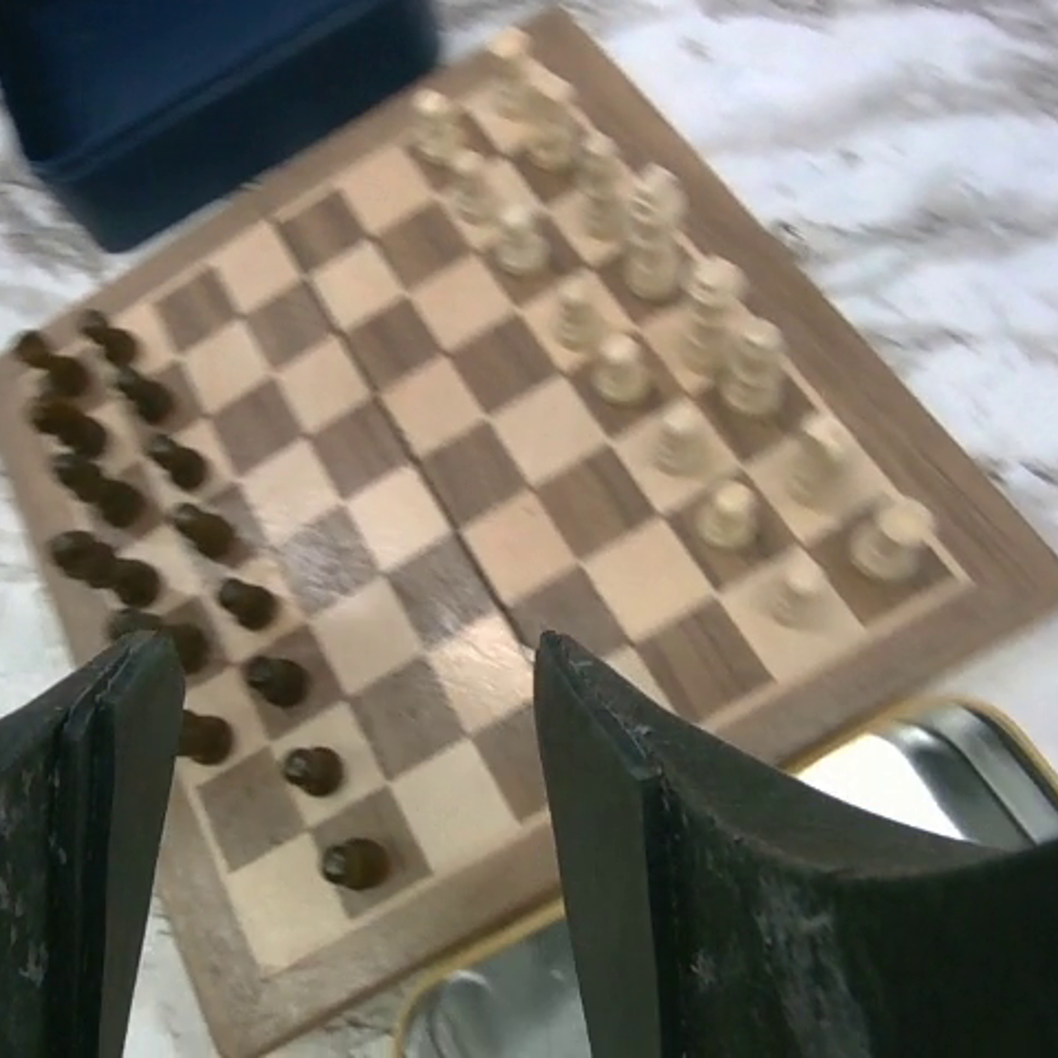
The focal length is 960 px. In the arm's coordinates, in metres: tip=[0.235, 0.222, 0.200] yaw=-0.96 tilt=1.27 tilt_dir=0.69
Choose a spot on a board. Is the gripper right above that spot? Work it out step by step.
Board: at (441, 494)
Spot straight below the gripper: (515, 784)
Offset right in the image: about -0.019 m
Offset up in the image: about 0.097 m
Image right, in the arm's axes = (cos(yaw), sin(yaw)) = (cos(-0.96), sin(-0.96)) = (0.574, -0.819)
Image up, in the arm's axes = (-sin(yaw), cos(yaw)) = (0.819, 0.574)
Move = offset right * image right + offset up * image up = -0.019 * (0.574, -0.819) + 0.097 * (0.819, 0.574) = (0.069, 0.071) m
Target = tip + move = (0.235, 0.222) + (0.069, 0.071) = (0.304, 0.293) m
Length of the move = sqrt(0.069^2 + 0.071^2) = 0.099 m
Lined up (within 0.02 m)? 0.099 >= 0.02, so no
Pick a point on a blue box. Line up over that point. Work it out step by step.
Blue box: at (124, 60)
Spot straight below the gripper: (515, 784)
Offset right in the image: about -0.173 m
Offset up in the image: about 0.357 m
Image right, in the arm's axes = (cos(yaw), sin(yaw)) = (cos(-0.96), sin(-0.96)) = (0.574, -0.819)
Image up, in the arm's axes = (-sin(yaw), cos(yaw)) = (0.819, 0.574)
Move = offset right * image right + offset up * image up = -0.173 * (0.574, -0.819) + 0.357 * (0.819, 0.574) = (0.193, 0.347) m
Target = tip + move = (0.235, 0.222) + (0.193, 0.347) = (0.428, 0.569) m
Length of the move = sqrt(0.193^2 + 0.347^2) = 0.397 m
Lined up already (within 0.02 m)? 0.397 >= 0.02, so no
